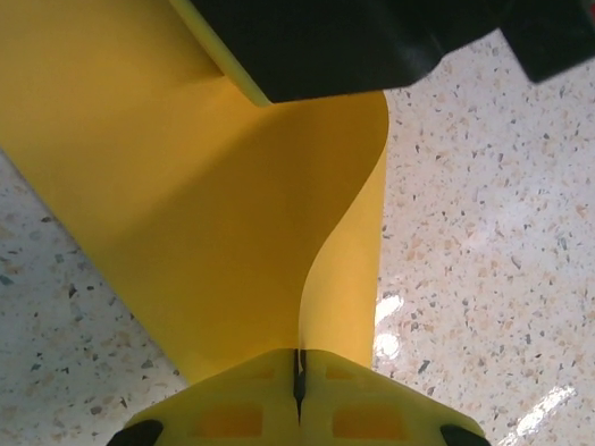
I'd like the distance from the camera to the sheet at column 159, row 166.
=> About 12.2 centimetres.
The spot at column 533, row 221 nearer to the lens than the spot at column 273, row 379?
=> No.
Taking 30 centimetres as the threshold, is the spot at column 363, row 228 beyond it from the camera?
=> No.
Tell me the distance from the viewpoint to the spot at column 385, row 53.
=> About 7.3 centimetres.
